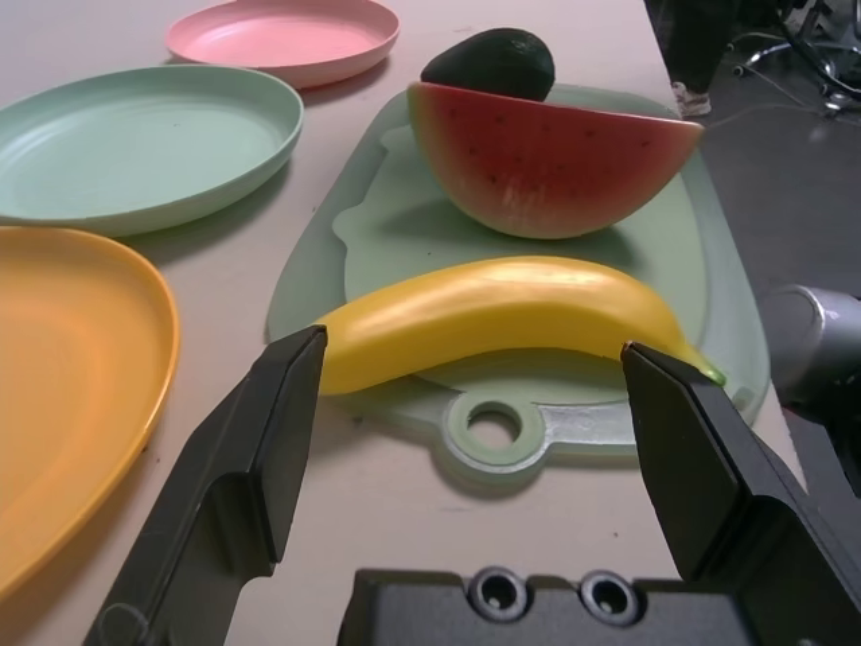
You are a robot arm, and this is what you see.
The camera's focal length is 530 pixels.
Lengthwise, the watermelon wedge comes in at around 11.4 centimetres.
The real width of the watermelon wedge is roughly 6.0 centimetres.
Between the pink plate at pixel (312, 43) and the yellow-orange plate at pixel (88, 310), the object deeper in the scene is the pink plate.
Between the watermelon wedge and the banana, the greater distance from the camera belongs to the watermelon wedge.
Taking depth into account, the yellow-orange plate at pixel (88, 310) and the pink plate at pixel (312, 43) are 34.9 centimetres apart.
